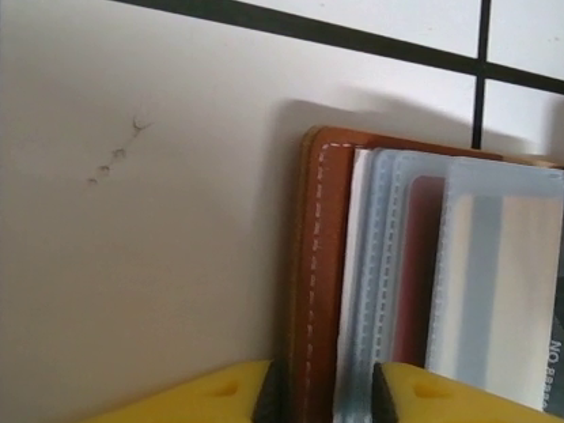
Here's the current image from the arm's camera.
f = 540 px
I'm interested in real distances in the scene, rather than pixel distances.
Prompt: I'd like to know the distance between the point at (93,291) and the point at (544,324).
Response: 0.095 m

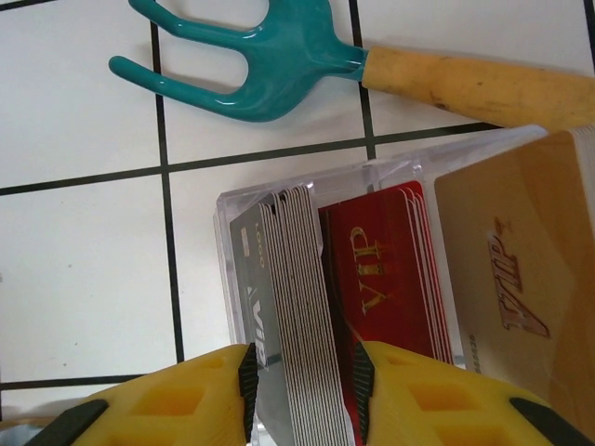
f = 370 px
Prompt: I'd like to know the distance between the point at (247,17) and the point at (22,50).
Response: 0.123 m

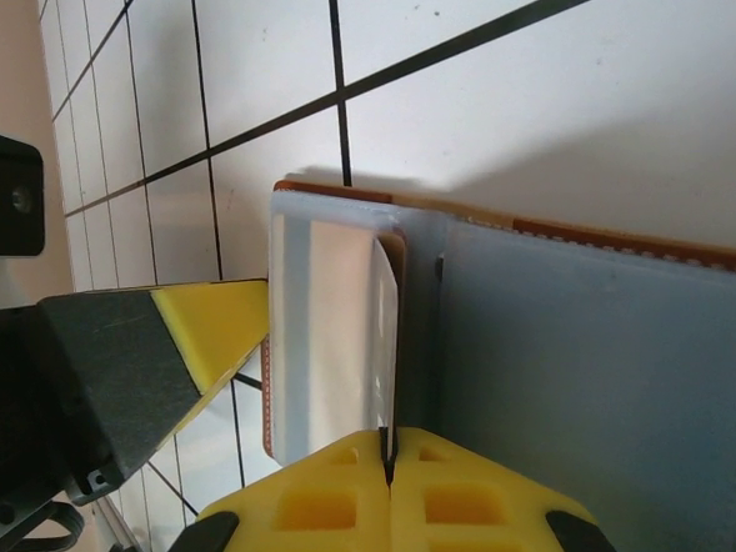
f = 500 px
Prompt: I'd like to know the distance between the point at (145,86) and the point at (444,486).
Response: 0.282 m

